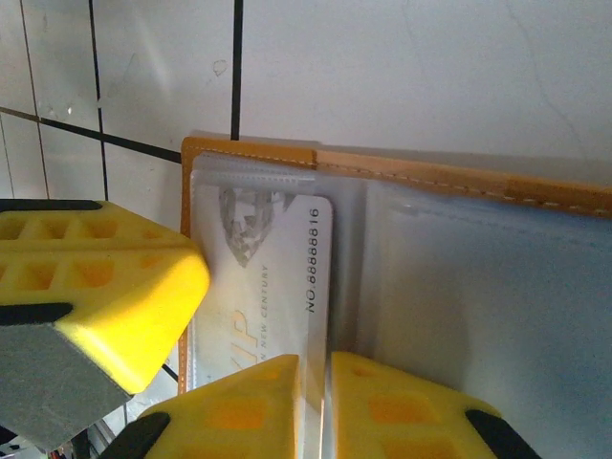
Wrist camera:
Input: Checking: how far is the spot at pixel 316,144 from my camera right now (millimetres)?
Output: Roughly 92 millimetres from the viewpoint.
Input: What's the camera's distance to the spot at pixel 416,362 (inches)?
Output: Depth: 3.1 inches.
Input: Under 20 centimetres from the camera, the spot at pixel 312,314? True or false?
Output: True.
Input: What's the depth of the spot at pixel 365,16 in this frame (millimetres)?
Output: The camera is 77 millimetres from the spot at pixel 365,16.
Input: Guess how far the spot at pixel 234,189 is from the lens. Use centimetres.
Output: Roughly 10.7 centimetres from the viewpoint.
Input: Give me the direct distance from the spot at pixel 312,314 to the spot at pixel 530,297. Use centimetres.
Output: Best guess: 4.9 centimetres.
